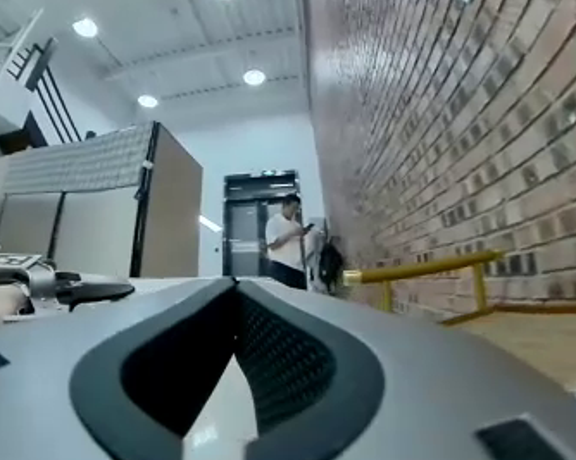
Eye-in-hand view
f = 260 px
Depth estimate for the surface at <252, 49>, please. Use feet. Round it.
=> 16 feet
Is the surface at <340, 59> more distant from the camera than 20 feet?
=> No
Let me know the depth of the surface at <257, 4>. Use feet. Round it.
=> 13 feet
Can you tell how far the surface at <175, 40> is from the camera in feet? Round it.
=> 15 feet
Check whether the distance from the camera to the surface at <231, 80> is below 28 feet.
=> Yes
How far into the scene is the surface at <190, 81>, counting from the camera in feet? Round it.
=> 20 feet
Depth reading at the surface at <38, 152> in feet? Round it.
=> 6 feet
